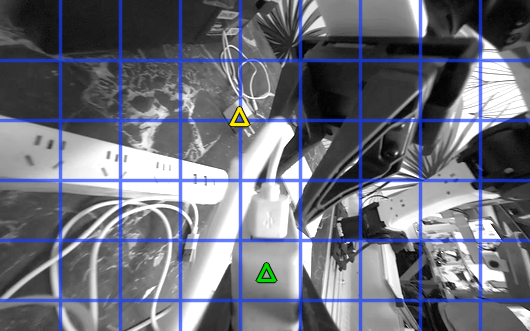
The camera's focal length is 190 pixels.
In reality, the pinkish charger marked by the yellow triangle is 4.6 cm wide.
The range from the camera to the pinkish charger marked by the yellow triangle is 32.1 cm.
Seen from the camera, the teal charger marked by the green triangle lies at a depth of 6.3 cm.
